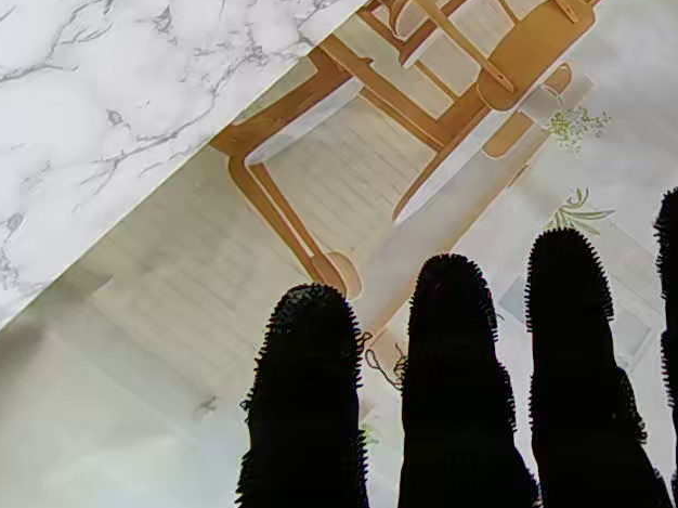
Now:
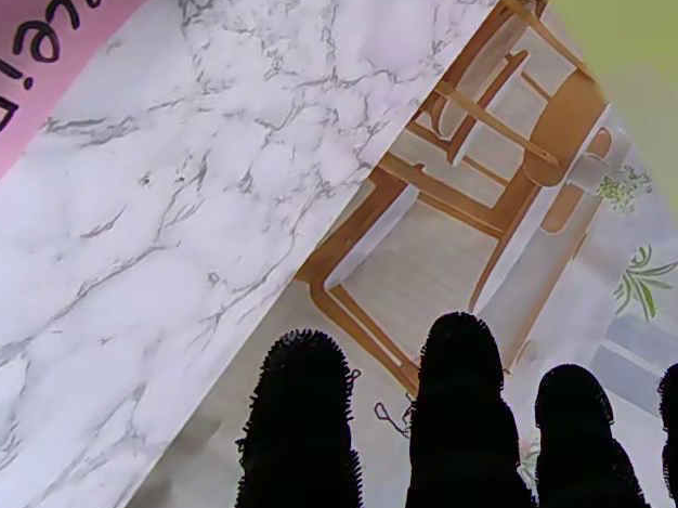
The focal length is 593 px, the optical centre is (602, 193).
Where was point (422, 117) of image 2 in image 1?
[380, 10]
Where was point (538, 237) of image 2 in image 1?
[478, 159]
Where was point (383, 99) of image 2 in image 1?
out of view
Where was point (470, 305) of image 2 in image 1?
[397, 213]
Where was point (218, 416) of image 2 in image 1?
[107, 271]
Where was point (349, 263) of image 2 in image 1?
[275, 144]
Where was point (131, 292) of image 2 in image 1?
[14, 108]
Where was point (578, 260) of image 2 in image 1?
[514, 189]
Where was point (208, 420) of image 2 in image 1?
[95, 273]
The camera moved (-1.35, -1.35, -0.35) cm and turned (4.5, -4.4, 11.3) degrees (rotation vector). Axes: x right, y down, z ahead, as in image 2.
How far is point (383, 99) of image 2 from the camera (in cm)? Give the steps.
In image 1: out of view, so can't triangulate
Depth by eye ≈ 40.2 cm
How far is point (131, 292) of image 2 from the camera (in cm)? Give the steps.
In image 1: (14, 108)
Lens distortion: too large to triangulate
Depth by eye ≈ 25.6 cm
